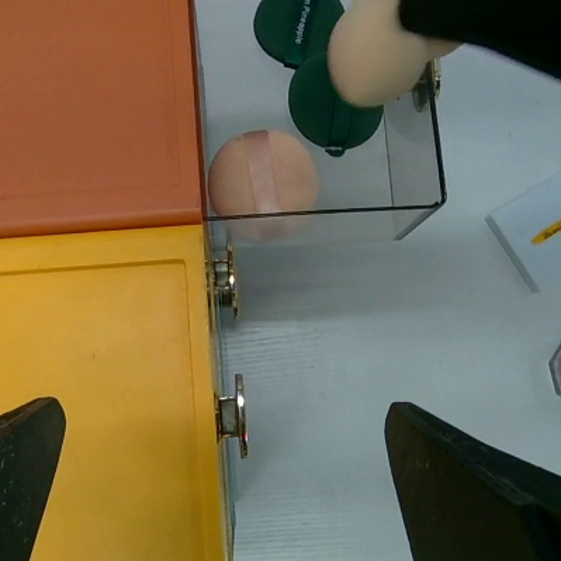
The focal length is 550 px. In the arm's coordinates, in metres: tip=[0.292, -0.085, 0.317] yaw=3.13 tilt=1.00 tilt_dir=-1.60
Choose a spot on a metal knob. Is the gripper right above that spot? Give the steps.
Metal knob: at (229, 411)
Spot straight below the gripper: (226, 410)
Offset right in the image ~ 0.001 m
Offset up in the image ~ 0.000 m
Image right, in the arm's axes = (cos(yaw), sin(yaw)) = (cos(3.13), sin(3.13)) = (-1.000, 0.012)
Image up, in the arm's axes = (-sin(yaw), cos(yaw)) = (-0.012, -1.000)
Move = offset right * image right + offset up * image up = 0.001 * (-1.000, 0.012) + 0.000 * (-0.012, -1.000) = (-0.001, 0.000) m
Goal = tip + move = (0.292, -0.085) + (-0.001, 0.000) = (0.291, -0.085) m
Distance to move = sqrt((-0.001)**2 + 0.000**2) = 0.001 m
Lined up (within 0.02 m)? 0.001 < 0.02, so yes
